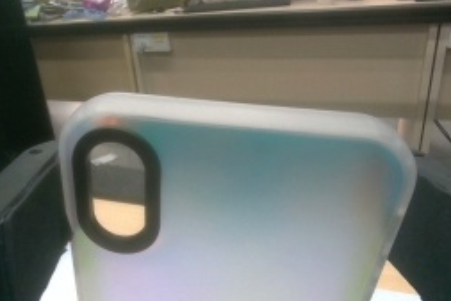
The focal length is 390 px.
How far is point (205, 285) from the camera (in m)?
0.088
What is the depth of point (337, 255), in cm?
8.2
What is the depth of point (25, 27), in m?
1.363
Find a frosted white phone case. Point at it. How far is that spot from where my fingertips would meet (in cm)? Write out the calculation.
Where the fingertips would meet: pixel (214, 156), depth ≈ 11.2 cm
Frosted white phone case: pixel (234, 232), depth ≈ 8.2 cm
Forward = object depth - fingertip depth = 8.2 - 11.2 = -3.0 cm
Right of the fingertips ≈ 0.2 cm
Down from the fingertips ≈ 1.4 cm
Straight-line distance = sqrt(forward^2 + right^2 + down^2) = sqrt((-3.0)^2 + 0.2^2 + 1.4^2) = 3.3 cm
